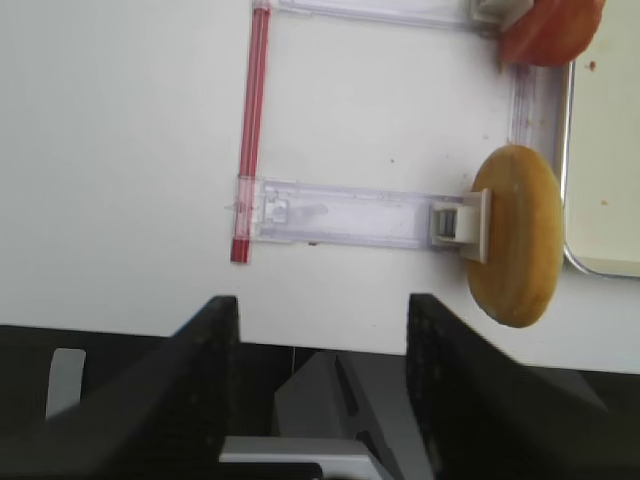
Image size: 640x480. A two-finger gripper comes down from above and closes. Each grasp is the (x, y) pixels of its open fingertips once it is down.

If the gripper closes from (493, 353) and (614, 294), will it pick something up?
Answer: No

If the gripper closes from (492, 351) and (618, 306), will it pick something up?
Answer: No

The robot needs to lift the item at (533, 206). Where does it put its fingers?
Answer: [[454, 260], [579, 207]]

